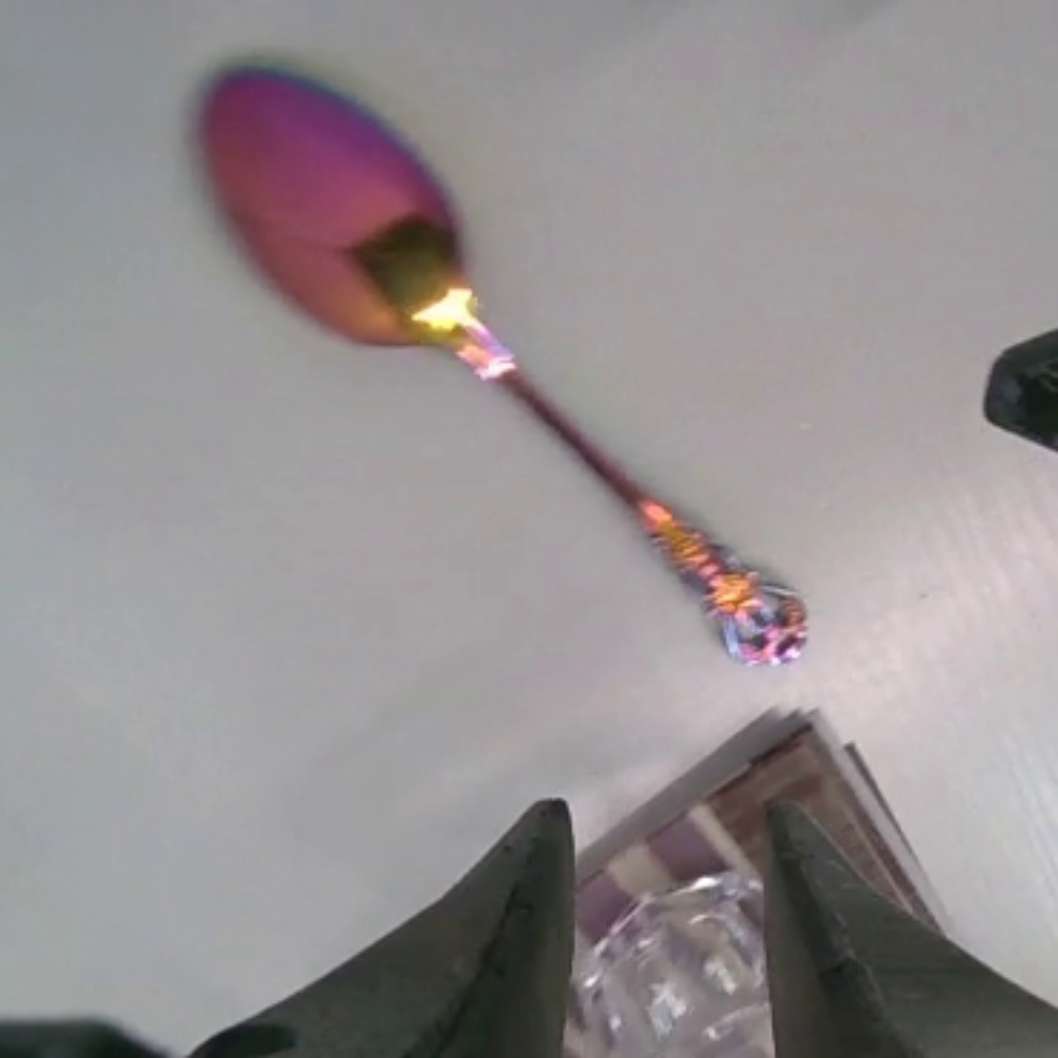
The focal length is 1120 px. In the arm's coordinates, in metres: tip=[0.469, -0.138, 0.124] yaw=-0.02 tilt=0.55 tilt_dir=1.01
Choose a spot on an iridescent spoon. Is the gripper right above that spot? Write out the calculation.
Iridescent spoon: pixel (333, 201)
Going straight down, the gripper lands at: (519, 587)
Error right in the picture ≈ -0.030 m
Error up in the picture ≈ 0.077 m
Picture right, in the arm's axes = (cos(yaw), sin(yaw)) = (cos(-0.02), sin(-0.02)) = (1.000, -0.020)
Picture up, in the arm's axes = (-sin(yaw), cos(yaw)) = (0.020, 1.000)
Move = error right × picture right + error up × picture up = -0.030 × (1.000, -0.020) + 0.077 × (0.020, 1.000) = (-0.028, 0.078) m
Goal = tip + move = (0.469, -0.138) + (-0.028, 0.078) = (0.441, -0.060) m
Distance to move = √((-0.028)² + 0.078²) = 0.083 m
Lined up (within 0.02 m)? 0.083 ≥ 0.02, so no
